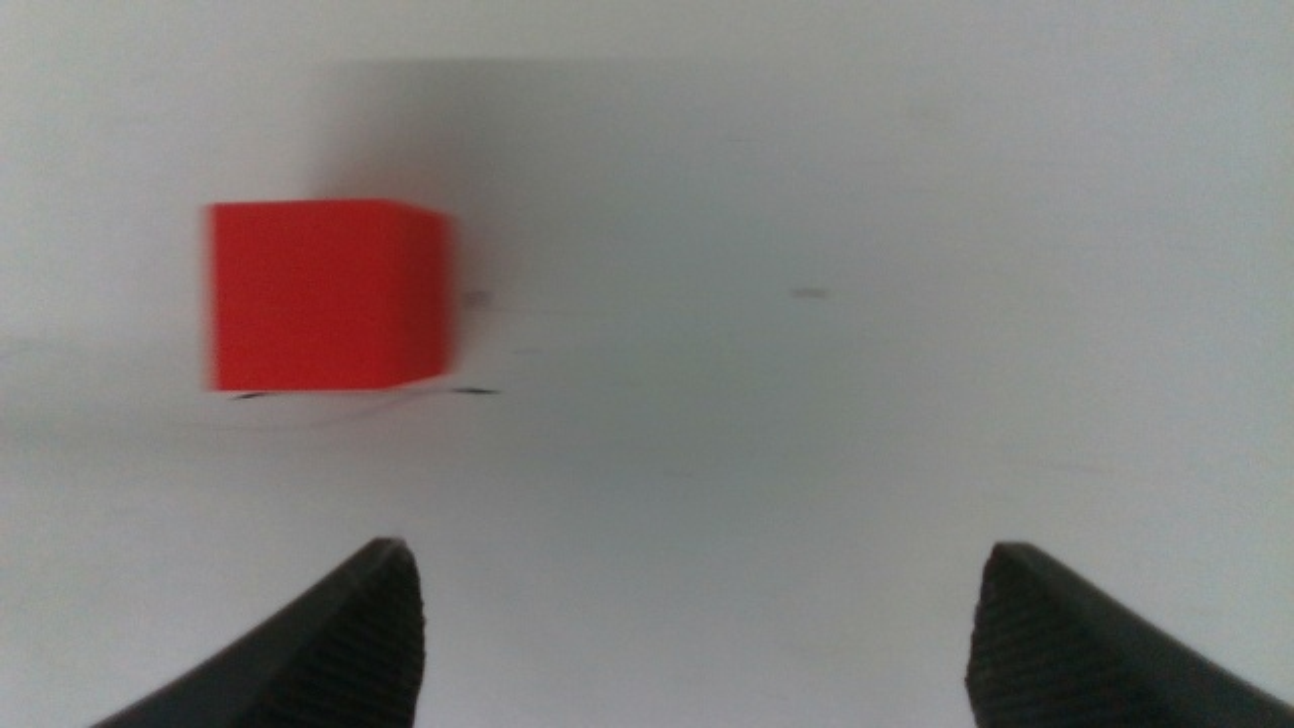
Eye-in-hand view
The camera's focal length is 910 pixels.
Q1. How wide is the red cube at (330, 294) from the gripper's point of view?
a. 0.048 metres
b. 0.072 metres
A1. a

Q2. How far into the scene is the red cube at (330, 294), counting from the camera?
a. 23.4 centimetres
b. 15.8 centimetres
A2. a

